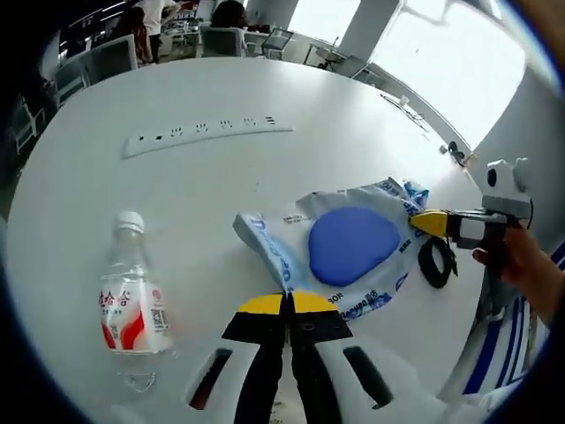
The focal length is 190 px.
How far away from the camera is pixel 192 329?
0.397 feet

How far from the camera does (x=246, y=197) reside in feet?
0.694

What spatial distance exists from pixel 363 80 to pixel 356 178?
203.2cm

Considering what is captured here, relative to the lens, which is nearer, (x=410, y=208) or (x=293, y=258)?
(x=293, y=258)

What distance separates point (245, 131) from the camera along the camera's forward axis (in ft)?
0.918

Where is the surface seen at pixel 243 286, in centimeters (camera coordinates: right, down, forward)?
(-4.0, 7.0, 15.8)

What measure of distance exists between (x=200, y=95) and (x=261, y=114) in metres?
0.152

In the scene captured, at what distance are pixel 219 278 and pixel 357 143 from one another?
1.214 feet

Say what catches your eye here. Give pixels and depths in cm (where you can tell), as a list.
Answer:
- clear plastic bag [291, 225]
- water bottle [132, 300]
- white power strip [207, 132]: 25.4 cm
- round white table [265, 88]: 40.8 cm

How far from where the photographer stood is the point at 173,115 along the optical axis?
10.19 inches

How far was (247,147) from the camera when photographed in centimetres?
26.0

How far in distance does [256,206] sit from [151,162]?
0.159m

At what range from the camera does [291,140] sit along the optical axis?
29.9 cm

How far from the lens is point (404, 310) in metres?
0.186

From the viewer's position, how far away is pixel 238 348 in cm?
5.7

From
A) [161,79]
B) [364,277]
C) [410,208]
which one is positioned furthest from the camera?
[161,79]

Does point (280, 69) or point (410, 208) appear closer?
point (410, 208)

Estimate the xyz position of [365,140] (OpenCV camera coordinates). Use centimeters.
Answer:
(18.7, -16.6, 39.4)
